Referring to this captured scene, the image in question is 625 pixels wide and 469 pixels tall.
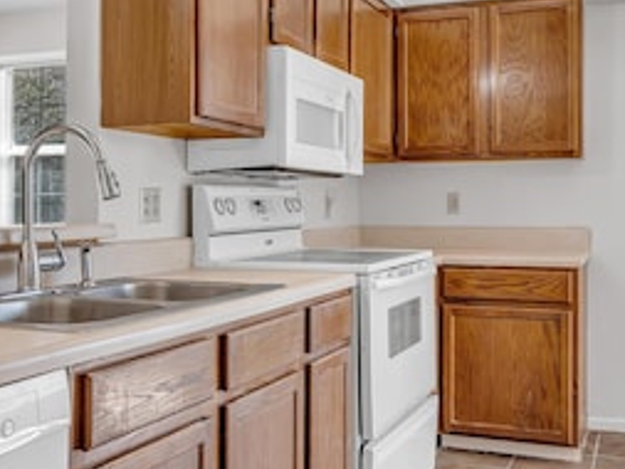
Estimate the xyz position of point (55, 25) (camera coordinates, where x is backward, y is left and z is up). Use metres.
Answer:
(-5.24, 1.71, 1.40)

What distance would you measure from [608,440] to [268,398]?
2378mm

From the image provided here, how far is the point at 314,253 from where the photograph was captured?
3.30m

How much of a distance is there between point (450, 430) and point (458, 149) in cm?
133

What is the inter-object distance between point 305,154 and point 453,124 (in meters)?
1.31

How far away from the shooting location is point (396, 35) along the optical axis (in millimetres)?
3991

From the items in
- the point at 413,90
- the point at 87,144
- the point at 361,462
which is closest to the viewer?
the point at 87,144

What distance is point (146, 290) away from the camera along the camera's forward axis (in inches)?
89.9

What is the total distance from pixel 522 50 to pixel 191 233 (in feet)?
6.31

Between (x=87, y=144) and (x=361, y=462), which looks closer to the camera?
(x=87, y=144)

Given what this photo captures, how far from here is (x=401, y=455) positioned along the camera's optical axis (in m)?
2.91

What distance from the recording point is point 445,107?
153 inches

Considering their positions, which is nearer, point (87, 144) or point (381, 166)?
point (87, 144)

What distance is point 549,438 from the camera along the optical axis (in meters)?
3.49

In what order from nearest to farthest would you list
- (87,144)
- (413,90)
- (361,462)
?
(87,144) → (361,462) → (413,90)

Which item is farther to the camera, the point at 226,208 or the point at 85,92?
the point at 226,208

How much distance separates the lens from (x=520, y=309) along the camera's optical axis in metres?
3.51

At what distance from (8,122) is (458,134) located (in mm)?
3253

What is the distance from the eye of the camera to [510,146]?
149 inches

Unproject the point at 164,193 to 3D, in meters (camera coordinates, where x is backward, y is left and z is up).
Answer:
(-2.70, 0.50, 0.14)

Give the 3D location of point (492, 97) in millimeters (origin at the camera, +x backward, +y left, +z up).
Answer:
(-3799, -879, 672)

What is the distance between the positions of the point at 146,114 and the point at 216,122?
0.21m

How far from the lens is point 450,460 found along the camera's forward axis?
11.7 ft
